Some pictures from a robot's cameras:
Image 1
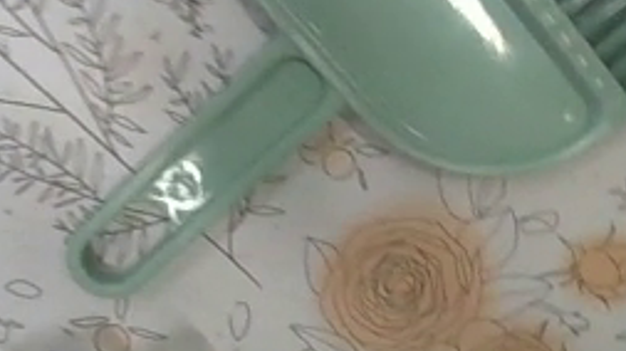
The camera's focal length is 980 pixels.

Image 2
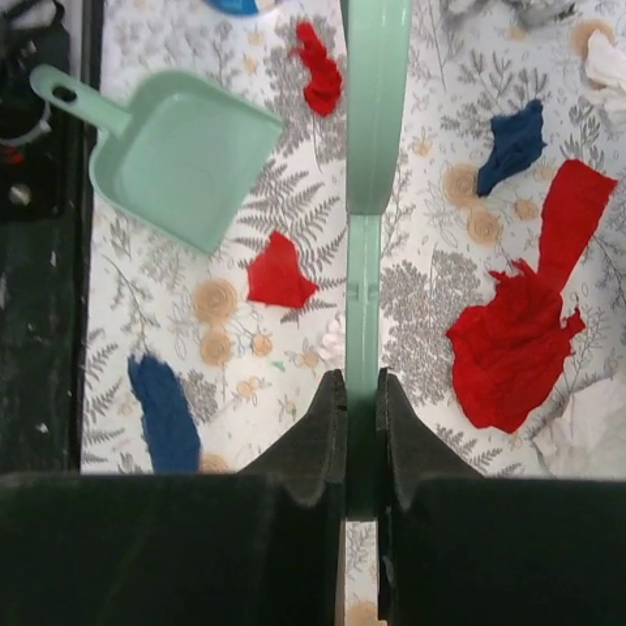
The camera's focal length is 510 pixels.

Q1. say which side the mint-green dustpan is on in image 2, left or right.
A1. left

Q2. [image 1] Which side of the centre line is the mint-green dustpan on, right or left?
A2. right

